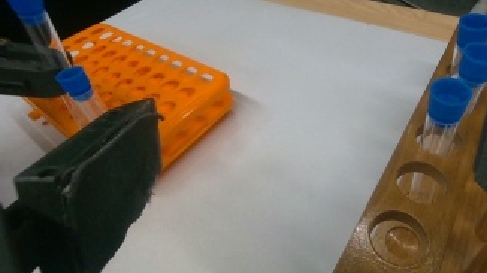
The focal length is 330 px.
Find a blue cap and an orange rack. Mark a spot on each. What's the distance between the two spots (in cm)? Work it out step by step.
Blue cap: at (450, 91), depth: about 14.0 cm
Orange rack: at (138, 70), depth: about 32.7 cm
Difference in the image plane: about 22.0 cm
Depth difference = 32.7 - 14.0 = 18.7 cm
Distance = sqrt(difference in the image plane^2 + depth difference^2) = sqrt(22.0^2 + 18.7^2) = 28.9 cm
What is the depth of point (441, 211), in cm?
14.0
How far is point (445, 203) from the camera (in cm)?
14.2
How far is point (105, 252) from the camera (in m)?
0.064
